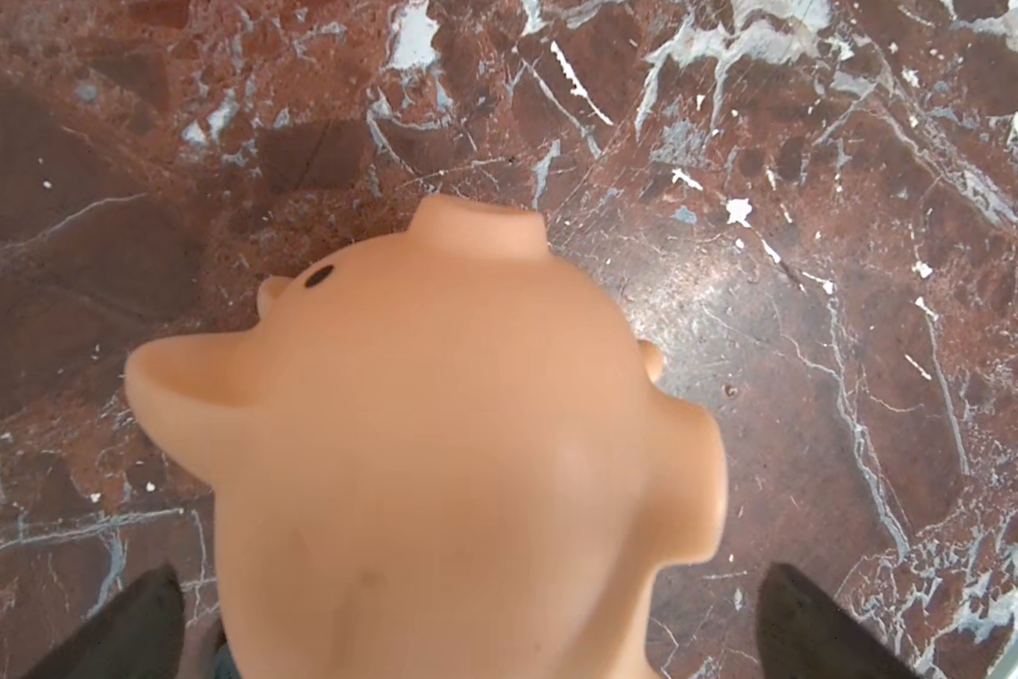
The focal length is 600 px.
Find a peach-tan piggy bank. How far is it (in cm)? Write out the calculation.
Location: (443, 449)
Endpoints: (225, 630), (717, 429)
Apparent span = √((717 - 225)² + (630 - 429)²) = 531 px
Actual span ≈ 9.9 cm
Depth = focal length × actual span / apparent span = 600 × 9.9 / 531 = 11.2 cm
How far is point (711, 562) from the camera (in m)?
0.223
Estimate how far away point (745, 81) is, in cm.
20.9
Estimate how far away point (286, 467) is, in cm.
10.7
